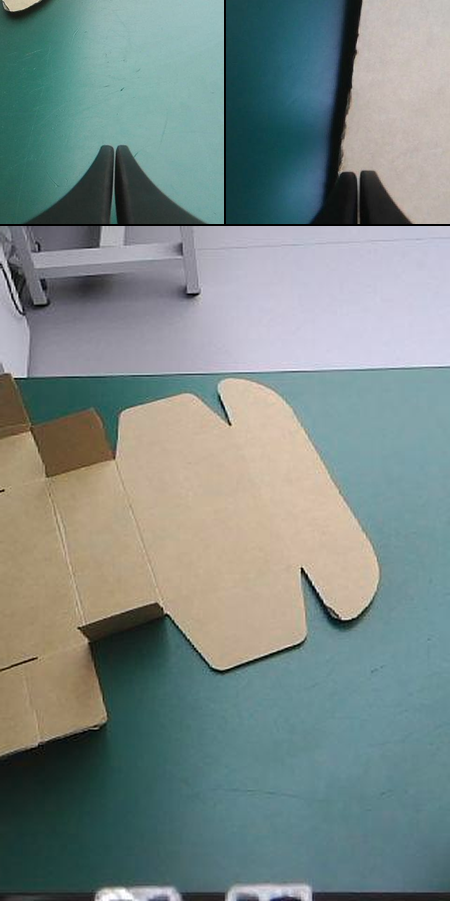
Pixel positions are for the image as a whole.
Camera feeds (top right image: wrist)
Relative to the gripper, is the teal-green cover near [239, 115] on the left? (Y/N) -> Y.
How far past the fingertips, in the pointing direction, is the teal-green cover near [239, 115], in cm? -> 6.0 centimetres.
